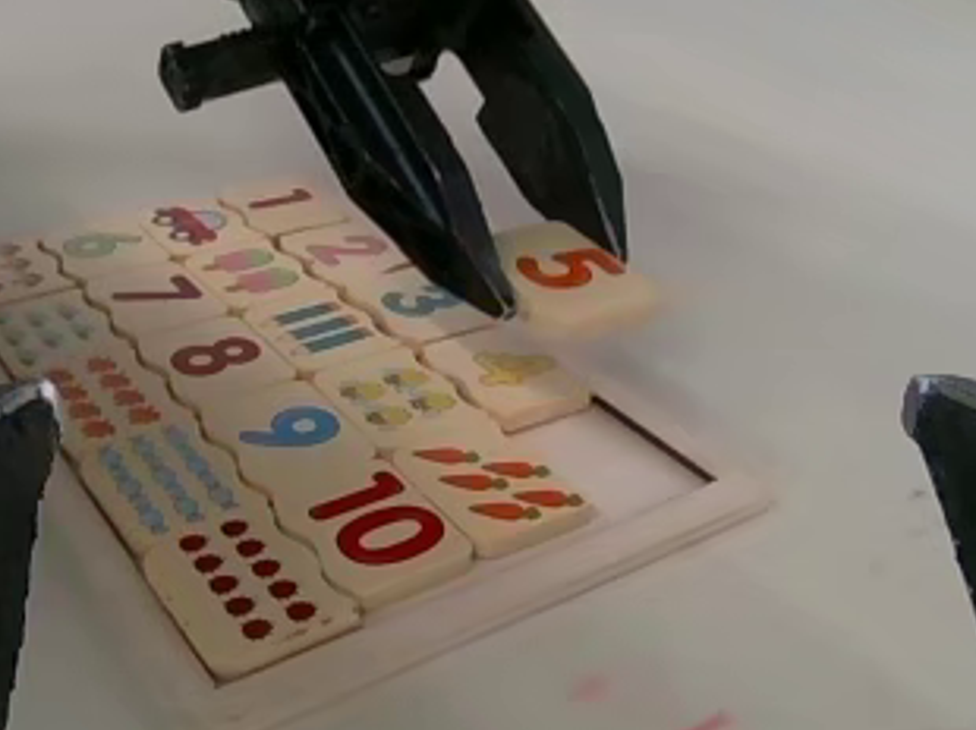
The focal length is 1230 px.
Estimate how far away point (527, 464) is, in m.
0.255
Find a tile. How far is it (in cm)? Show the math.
Position in the image: (250, 599)
Endpoints: (186, 634), (306, 552)
Apparent size = sqrt((306 - 186)^2 + (634 - 552)^2) = 145 px
Physical size ≈ 2.8 cm
Distance from the camera = focal length * physical size / apparent size = 1230 * 2.8 / 145 = 23.8 cm
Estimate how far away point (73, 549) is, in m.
0.233
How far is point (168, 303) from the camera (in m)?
0.316
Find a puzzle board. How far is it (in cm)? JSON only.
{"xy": [297, 505], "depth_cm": 24.2}
